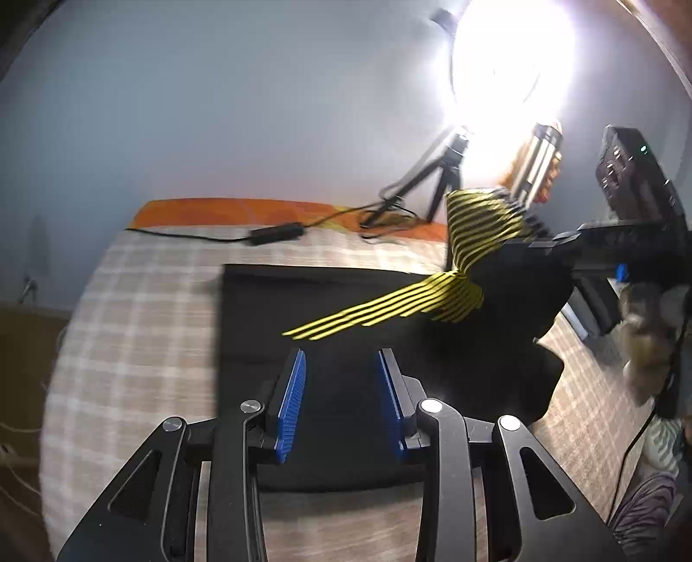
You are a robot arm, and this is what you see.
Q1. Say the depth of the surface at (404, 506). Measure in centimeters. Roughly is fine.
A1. Somewhere near 13 centimeters.

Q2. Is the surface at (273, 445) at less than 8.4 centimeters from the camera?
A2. Yes

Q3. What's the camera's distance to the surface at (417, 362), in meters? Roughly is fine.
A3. Around 0.22 meters.

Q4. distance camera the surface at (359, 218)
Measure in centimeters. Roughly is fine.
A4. That's 39 centimeters.

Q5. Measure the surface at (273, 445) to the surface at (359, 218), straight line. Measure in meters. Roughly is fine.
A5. About 0.36 meters.

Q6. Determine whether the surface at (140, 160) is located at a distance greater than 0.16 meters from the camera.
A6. Yes

